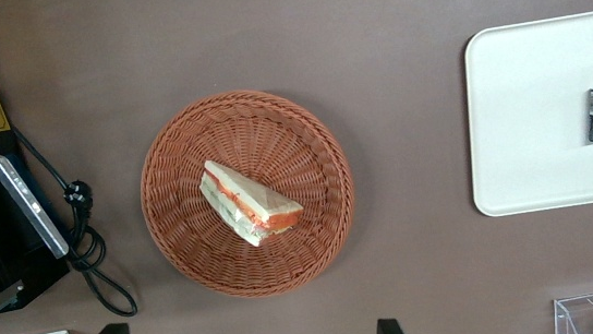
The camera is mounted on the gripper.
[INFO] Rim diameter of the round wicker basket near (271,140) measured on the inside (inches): 10.8
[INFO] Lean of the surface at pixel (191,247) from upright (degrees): 35
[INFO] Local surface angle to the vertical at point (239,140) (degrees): 86
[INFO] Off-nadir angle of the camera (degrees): 12
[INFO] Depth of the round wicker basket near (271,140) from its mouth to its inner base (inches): 1.7
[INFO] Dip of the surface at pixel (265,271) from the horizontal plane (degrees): 46
